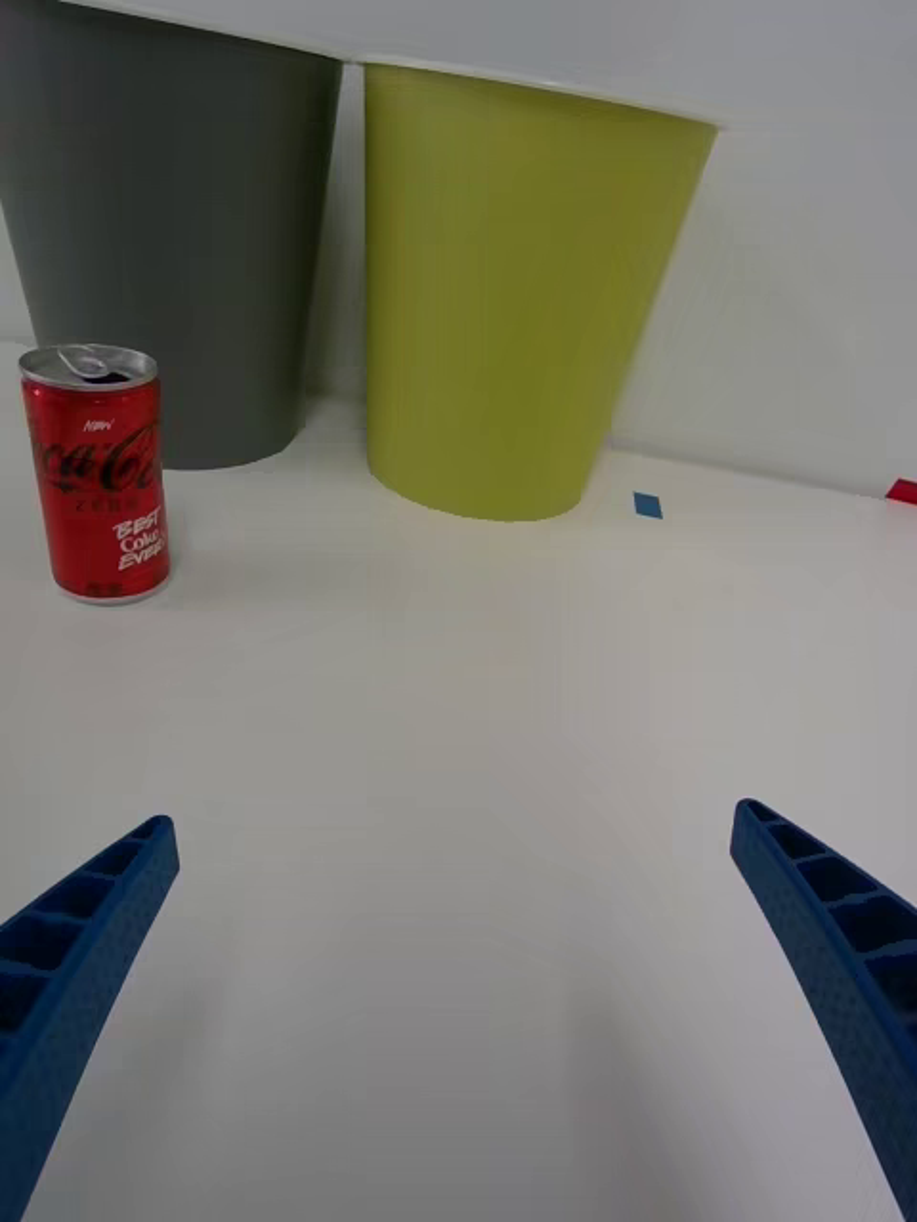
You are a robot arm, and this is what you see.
Operator: Estimate depth: the light green bin @ column 511, row 273. (in centimetres)
Robot: 38.8
Operator: longest dimension the can
(in centimetres)
Robot: 11.2
Operator: Of the gray bin @ column 186, row 201 and the can, which has the smaller depth?
Robot: can
